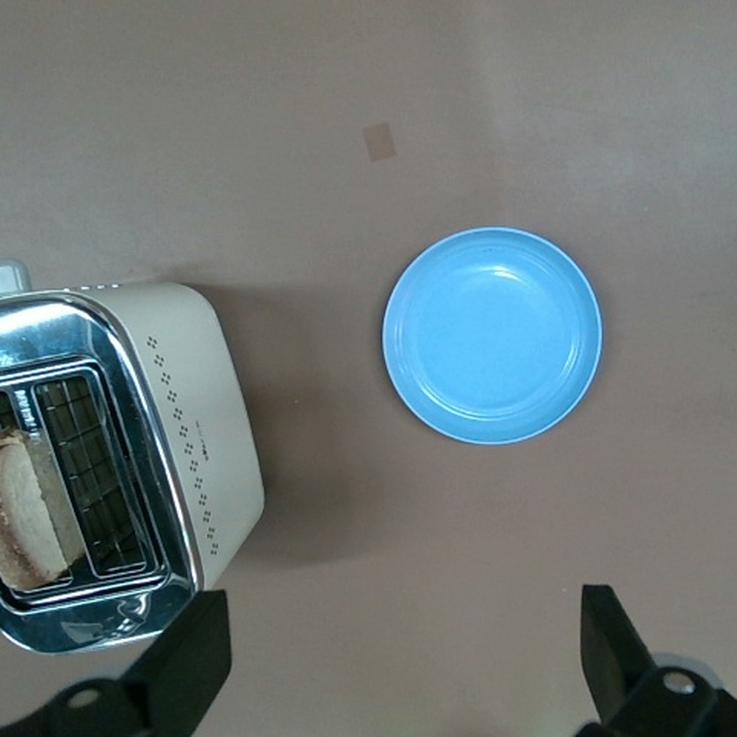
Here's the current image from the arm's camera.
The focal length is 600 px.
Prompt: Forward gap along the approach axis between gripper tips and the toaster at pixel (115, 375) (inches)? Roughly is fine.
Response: 9 in.

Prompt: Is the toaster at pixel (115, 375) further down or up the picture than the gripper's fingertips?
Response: Up.

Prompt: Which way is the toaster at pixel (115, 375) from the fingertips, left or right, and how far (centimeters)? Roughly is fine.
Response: Left 20 cm.

